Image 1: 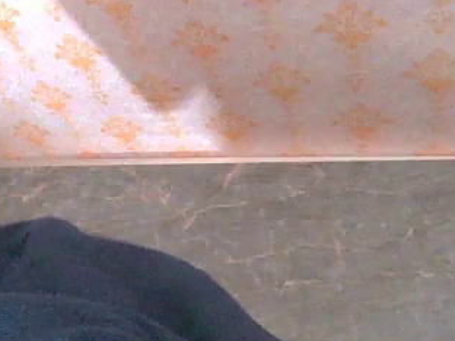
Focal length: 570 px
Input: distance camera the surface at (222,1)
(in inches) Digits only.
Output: 21.0
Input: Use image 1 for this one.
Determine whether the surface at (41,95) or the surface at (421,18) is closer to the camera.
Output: surface at (421,18)
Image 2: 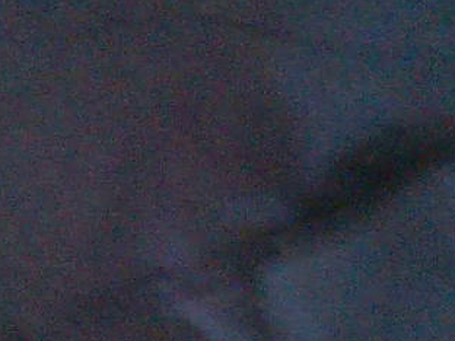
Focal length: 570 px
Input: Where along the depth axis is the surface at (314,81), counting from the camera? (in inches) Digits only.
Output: 6.3
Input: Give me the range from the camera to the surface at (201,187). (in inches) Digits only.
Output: 6.4
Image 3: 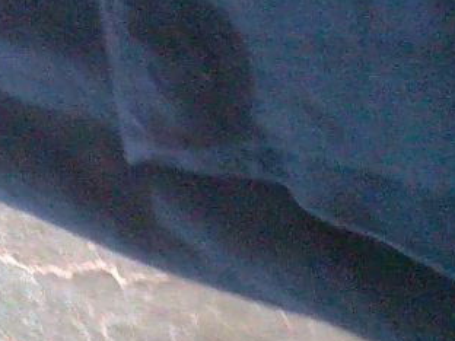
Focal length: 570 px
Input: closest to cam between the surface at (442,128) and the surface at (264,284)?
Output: surface at (442,128)
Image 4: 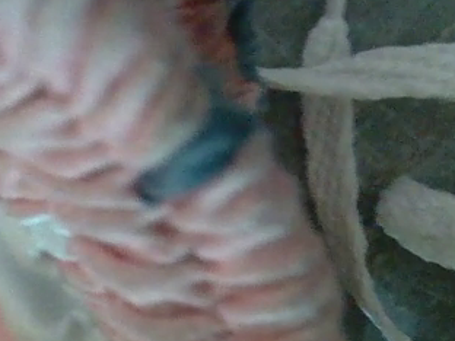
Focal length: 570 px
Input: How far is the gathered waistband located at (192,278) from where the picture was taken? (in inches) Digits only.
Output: 2.4
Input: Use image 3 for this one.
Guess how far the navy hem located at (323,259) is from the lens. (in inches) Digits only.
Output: 5.4
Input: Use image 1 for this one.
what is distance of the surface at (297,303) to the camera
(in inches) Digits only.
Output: 21.6
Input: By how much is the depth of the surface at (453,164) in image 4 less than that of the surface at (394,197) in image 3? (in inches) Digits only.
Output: 2.1
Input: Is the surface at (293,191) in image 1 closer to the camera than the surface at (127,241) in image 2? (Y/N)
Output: N
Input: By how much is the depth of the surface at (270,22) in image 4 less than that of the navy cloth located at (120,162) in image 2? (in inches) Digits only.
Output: 3.5
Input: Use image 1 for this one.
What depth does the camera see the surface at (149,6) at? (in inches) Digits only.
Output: 21.8
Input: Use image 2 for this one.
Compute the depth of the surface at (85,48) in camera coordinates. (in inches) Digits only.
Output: 6.5
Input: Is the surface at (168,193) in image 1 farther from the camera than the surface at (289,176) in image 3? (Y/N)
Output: Y
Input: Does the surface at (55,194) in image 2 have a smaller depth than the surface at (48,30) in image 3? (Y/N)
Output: N
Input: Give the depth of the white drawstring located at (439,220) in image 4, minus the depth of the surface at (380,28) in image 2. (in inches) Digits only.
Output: -3.3
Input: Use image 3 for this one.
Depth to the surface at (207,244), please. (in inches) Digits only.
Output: 5.7
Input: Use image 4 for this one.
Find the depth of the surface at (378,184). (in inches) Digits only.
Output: 3.1
